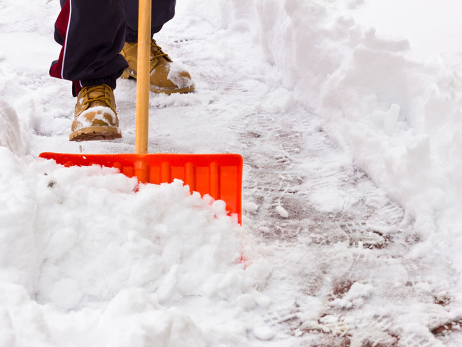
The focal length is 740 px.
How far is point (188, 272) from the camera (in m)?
1.350
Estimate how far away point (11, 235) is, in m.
1.269
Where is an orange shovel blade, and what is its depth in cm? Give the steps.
Position in the image: (173, 167)
Edge pixels: (41, 153), (241, 182)
Span in the image = √((241 − 41)² + (182 − 153)²) = 202 px
Actual span ≈ 40.7 cm
Depth = focal length × actual span / span in the image = 740 × 40.7 / 202 = 149.1 cm
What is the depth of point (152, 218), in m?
1.378
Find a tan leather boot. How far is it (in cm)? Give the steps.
Position in the image: (159, 70)
Edge pixels: (122, 49), (192, 90)
Span in the image = √((192 − 122)² + (90 − 49)²) = 81 px
Actual span ≈ 22.6 cm
Depth = focal length × actual span / span in the image = 740 × 22.6 / 81 = 206.5 cm
